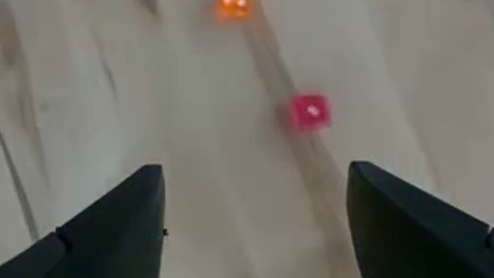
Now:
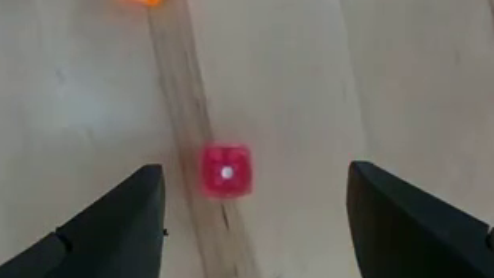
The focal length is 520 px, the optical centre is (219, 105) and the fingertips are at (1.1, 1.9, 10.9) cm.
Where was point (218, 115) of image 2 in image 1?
[298, 78]
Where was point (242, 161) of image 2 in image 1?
[320, 104]
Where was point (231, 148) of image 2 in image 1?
[310, 97]
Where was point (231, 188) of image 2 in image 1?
[318, 120]
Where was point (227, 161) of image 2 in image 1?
[312, 103]
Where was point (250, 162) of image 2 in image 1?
[326, 104]
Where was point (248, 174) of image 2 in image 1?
[327, 112]
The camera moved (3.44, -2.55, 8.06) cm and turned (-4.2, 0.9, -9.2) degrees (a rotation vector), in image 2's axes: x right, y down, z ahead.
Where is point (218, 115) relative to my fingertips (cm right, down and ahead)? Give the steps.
In image 1: (298, 78)
Lens distortion: small
Without the rotation = (298, 78) rotated by (4.2, -0.9, 9.2) degrees = (296, 52)
Parallax in x = 296 − 218 = 78 px
Pixels from centre = 296 − 219 = 77 px
Depth = (focal length × move right − pixels from centre × move ahead) ÷ parallax = (520 × 3.44 − 77 × 8.06) ÷ 78 = (1788.8 − 620.62) ÷ 78 = 1168.18 ÷ 78 = 15.0 cm
Right of the camera = (x − centre x) × depth ÷ focal length = (218 − 219) × 15.0 ÷ 520 = 0.0 cm
Down from the camera = (y − centre y) × depth ÷ focal length = (115 − 105) × 15.0 ÷ 520 = 0.3 cm
From the fingertips = (right, down, depth) − fingertips = (0.0, 0.3, 15.0) − (1.1, 1.9, 10.9) = (-1.1, -1.6, 4.1) cm
Is that point where the fingertips would close? no
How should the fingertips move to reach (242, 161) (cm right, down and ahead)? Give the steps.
In image 1: (320, 104)
Lens distortion: small
Without the rotation = (320, 104) rotated by (4.2, -0.9, 9.2) degrees = (314, 82)
Parallax in y = 82 − 161 = -79 px
Pixels from centre = 82 − 105 = -23 px
Depth = (focal length × move down − pixels from centre × move ahead) ÷ parallax = (520 × (-2.55) − (-23) × 8.06) ÷ (-79) = (-1326 − (-185.38)) ÷ (-79) = -1140.62 ÷ (-79) = 14.4 cm
Right of the camera = (x − centre x) × depth ÷ focal length = (242 − 219) × 14.4 ÷ 520 = 0.6 cm
Down from the camera = (y − centre y) × depth ÷ focal length = (161 − 105) × 14.4 ÷ 520 = 1.6 cm
From the fingertips = (right, down, depth) − fingertips = (0.6, 1.6, 14.4) − (1.1, 1.9, 10.9) = (-0.5, -0.3, 3.5) cm
Is that point where the fingertips would close? no
